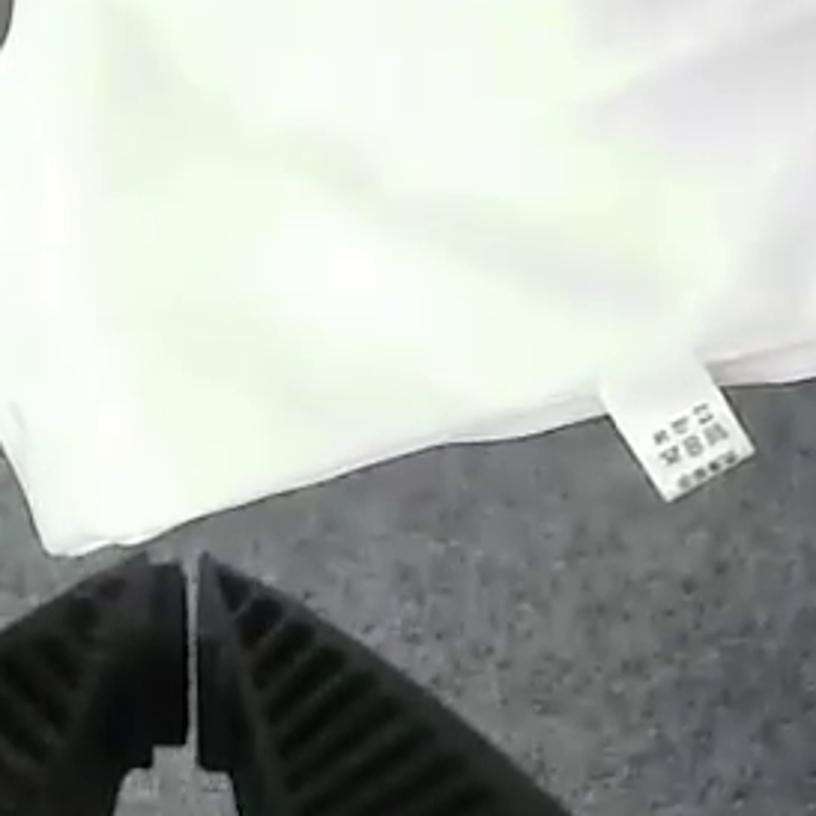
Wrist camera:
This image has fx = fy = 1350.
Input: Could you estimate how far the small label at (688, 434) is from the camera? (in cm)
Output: 18.2 cm.
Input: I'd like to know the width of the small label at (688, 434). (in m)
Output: 0.014 m.
